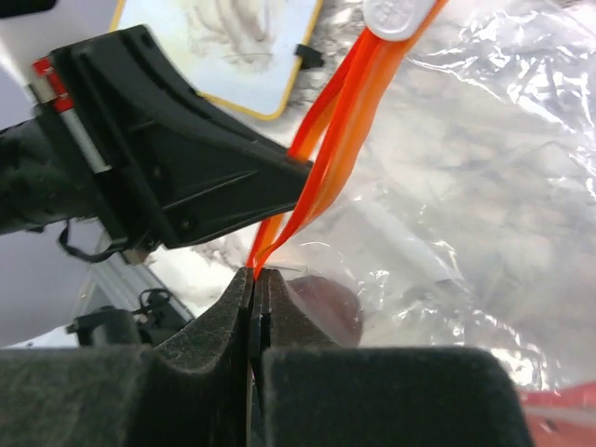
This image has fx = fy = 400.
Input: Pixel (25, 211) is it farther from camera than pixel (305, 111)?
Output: No.
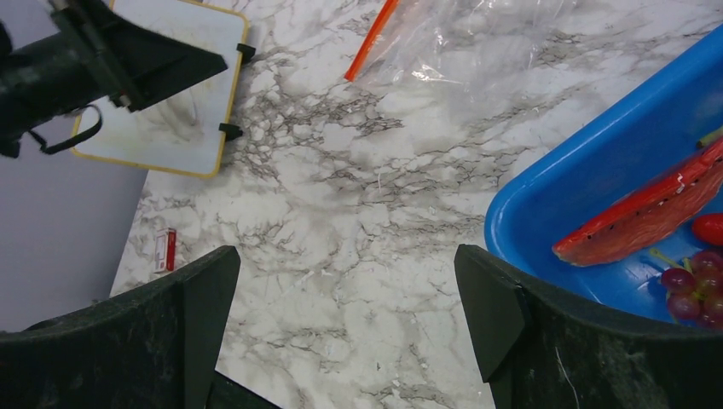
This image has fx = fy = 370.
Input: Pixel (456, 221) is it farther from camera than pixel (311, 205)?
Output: No.
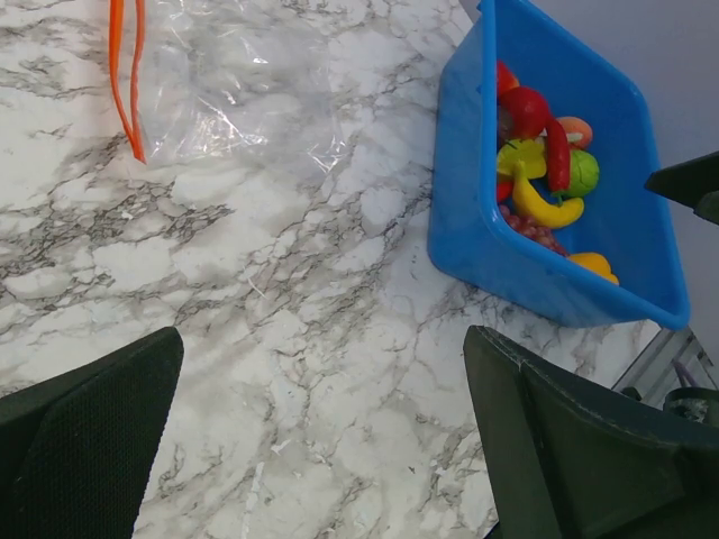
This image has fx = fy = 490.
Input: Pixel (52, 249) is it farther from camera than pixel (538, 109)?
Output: No.
